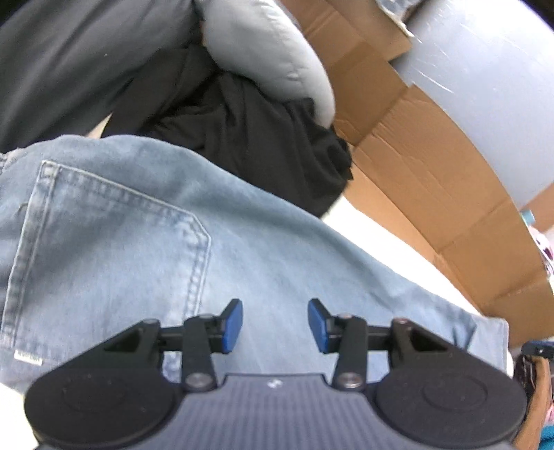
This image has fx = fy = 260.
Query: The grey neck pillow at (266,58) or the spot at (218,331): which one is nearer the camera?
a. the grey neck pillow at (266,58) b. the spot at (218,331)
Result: b
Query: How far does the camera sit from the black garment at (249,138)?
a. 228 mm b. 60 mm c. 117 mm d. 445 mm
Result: a
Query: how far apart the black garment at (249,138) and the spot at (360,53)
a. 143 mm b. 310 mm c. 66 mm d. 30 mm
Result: b
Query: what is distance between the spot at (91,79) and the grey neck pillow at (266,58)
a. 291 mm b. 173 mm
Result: b
